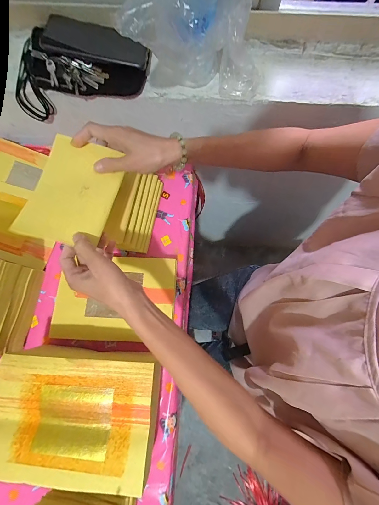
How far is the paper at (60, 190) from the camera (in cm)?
31.7
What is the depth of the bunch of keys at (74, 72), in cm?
38.6
